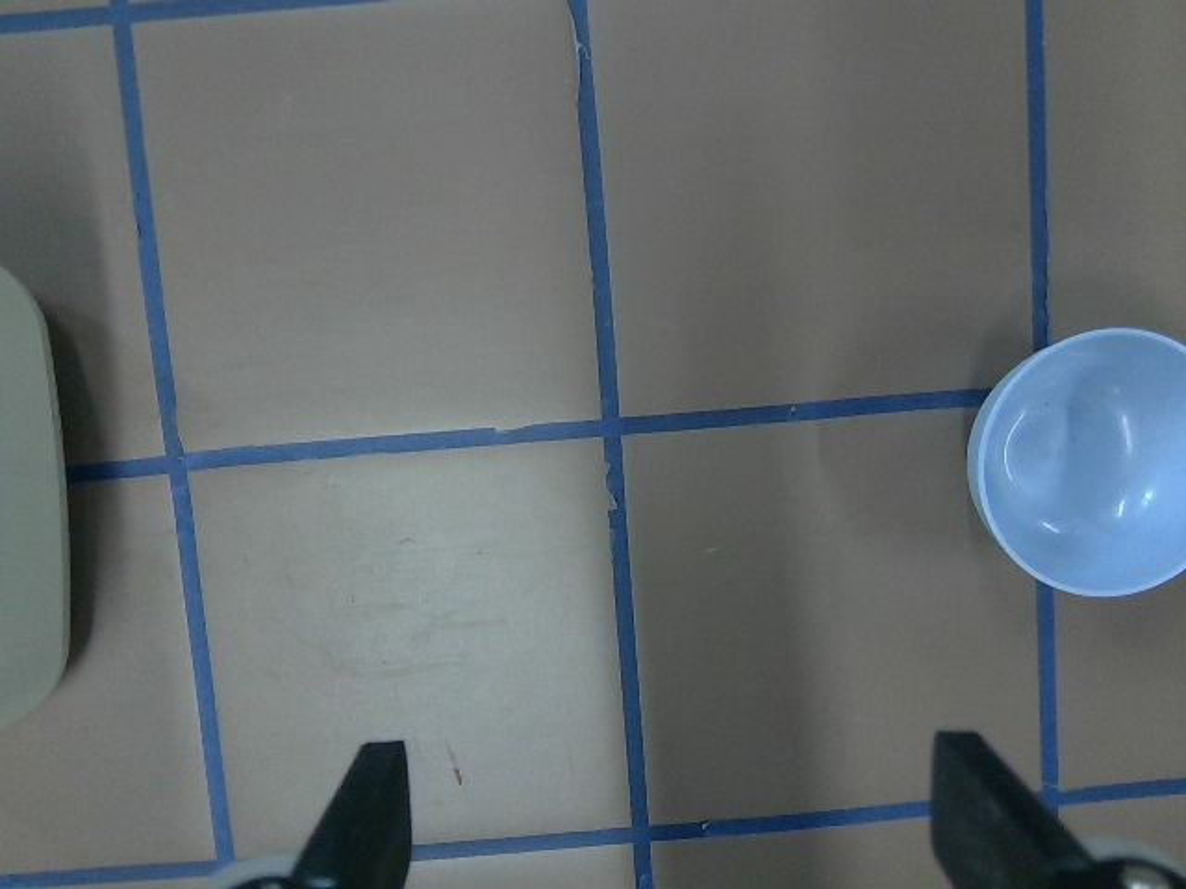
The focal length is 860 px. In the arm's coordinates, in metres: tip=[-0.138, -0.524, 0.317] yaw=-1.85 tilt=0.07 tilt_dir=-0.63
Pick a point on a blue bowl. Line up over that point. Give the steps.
Blue bowl: at (1077, 449)
Where the gripper would land: (611, 523)
Offset right in the image: about 0.260 m
Offset up in the image: about 0.035 m
Image right, in the arm's axes = (cos(yaw), sin(yaw)) = (cos(-1.85), sin(-1.85)) = (-0.276, -0.961)
Image up, in the arm's axes = (-sin(yaw), cos(yaw)) = (0.961, -0.276)
Move = offset right * image right + offset up * image up = 0.260 * (-0.276, -0.961) + 0.035 * (0.961, -0.276) = (-0.038, -0.260) m
Target = tip + move = (-0.138, -0.524) + (-0.038, -0.260) = (-0.176, -0.784) m
Length of the move = sqrt((-0.038)^2 + (-0.260)^2) = 0.263 m
Lined up to begin with (within 0.02 m)? 0.263 >= 0.02, so no
